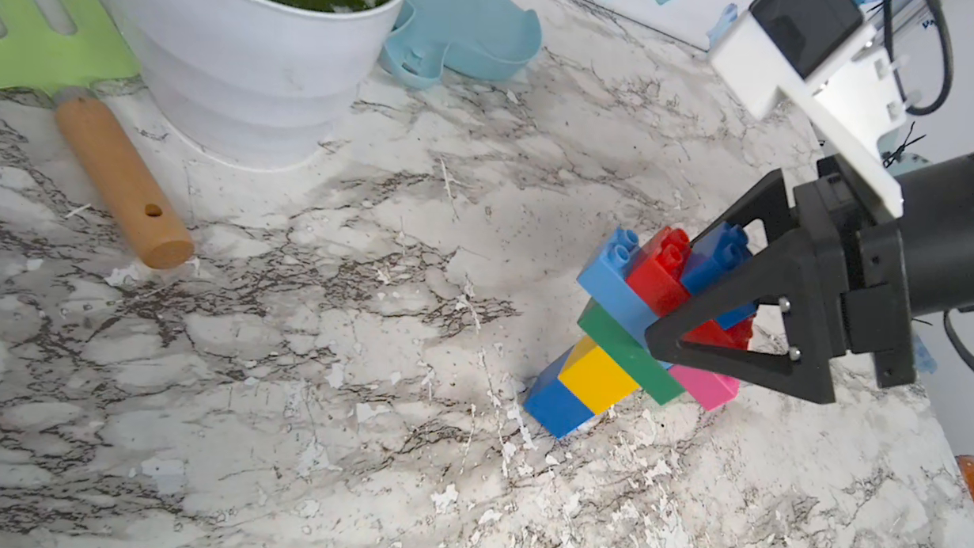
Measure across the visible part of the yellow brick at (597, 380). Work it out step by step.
Physical size: about 3.4 cm
Edges: (570, 354), (618, 400)
Size in pixels = sqrt((618 - 570)^2 + (400 - 354)^2) = 66 px
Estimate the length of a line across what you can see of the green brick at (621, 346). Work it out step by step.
Physical size: about 6.1 cm
Edges: (584, 310), (674, 399)
Size in pixels = sqrt((674 - 584)^2 + (399 - 310)^2) = 127 px
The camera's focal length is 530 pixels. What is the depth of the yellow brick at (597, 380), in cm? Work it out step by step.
Distance = focal length * physical size / size in pixels = 530 * 3.4 / 66 = 27.3 cm
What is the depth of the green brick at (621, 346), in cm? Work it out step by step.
Distance = focal length * physical size / size in pixels = 530 * 6.1 / 127 = 25.5 cm
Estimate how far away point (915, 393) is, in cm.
63.9
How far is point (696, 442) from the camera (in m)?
0.411
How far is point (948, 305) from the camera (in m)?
0.200
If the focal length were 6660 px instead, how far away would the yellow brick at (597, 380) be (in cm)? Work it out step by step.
Distance = focal length * physical size / size in pixels = 6660 * 3.4 / 66 = 343.1 cm
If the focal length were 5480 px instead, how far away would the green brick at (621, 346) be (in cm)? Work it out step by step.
Distance = focal length * physical size / size in pixels = 5480 * 6.1 / 127 = 263.2 cm
